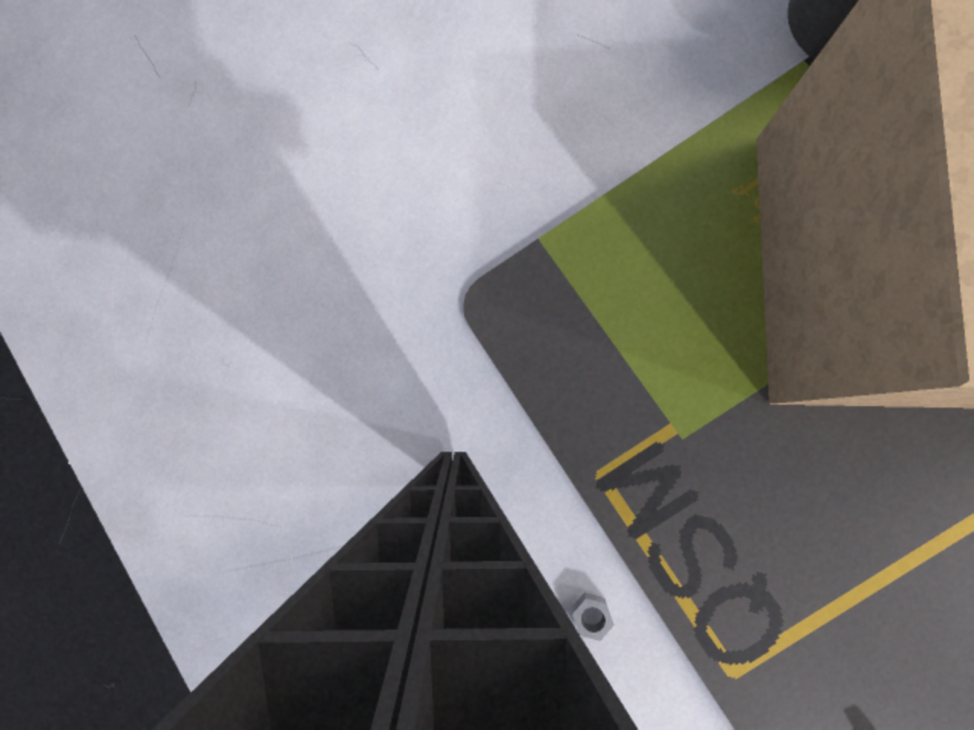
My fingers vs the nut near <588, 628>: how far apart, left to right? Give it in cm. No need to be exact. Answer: 4 centimeters right
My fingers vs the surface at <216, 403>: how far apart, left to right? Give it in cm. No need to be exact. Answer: 8 centimeters left
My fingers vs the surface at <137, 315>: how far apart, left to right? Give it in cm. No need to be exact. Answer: 11 centimeters left
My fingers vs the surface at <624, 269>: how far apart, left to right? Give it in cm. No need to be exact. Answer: 5 centimeters right
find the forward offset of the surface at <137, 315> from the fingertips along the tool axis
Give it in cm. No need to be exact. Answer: 3 centimeters
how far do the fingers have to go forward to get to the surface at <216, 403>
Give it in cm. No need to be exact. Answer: 2 centimeters
